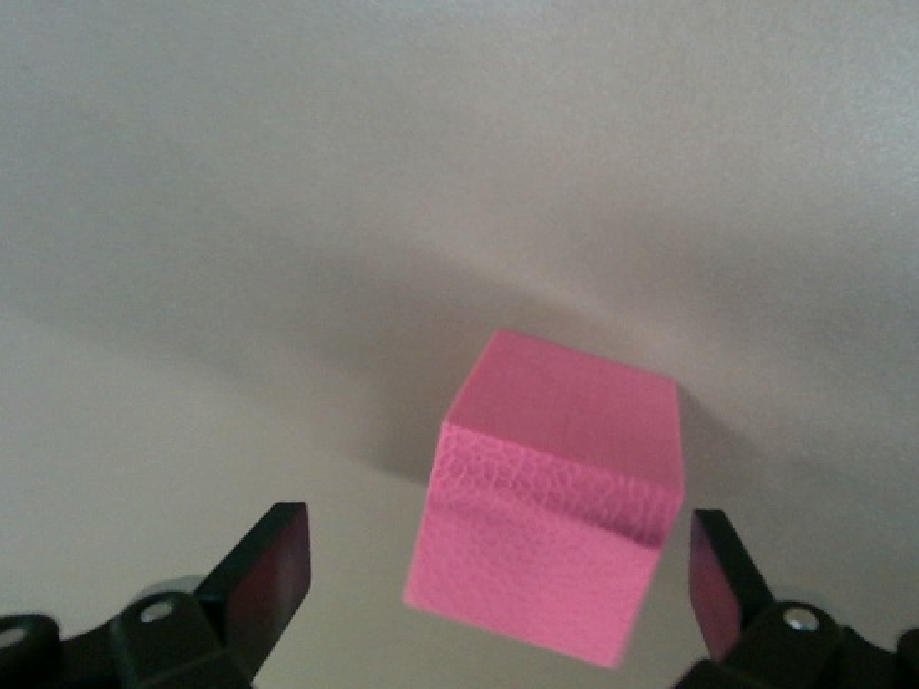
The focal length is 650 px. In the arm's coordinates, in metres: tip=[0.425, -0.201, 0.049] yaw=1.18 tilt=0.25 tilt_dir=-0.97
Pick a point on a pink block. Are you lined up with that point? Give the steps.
Pink block: at (556, 492)
Where the gripper would land: (500, 538)
Error right in the image: about 0.015 m
Error up in the image: about 0.015 m
Image right, in the arm's axes = (cos(yaw), sin(yaw)) = (cos(1.18), sin(1.18)) = (0.381, 0.925)
Image up, in the arm's axes = (-sin(yaw), cos(yaw)) = (-0.925, 0.381)
Move = error right * image right + error up * image up = 0.015 * (0.381, 0.925) + 0.015 * (-0.925, 0.381) = (-0.008, 0.020) m
Goal = tip + move = (0.425, -0.201) + (-0.008, 0.020) = (0.417, -0.181) m
Distance to move = sqrt((-0.008)^2 + 0.020^2) = 0.022 m
Lined up (within 0.02 m)? 0.022 >= 0.02, so no
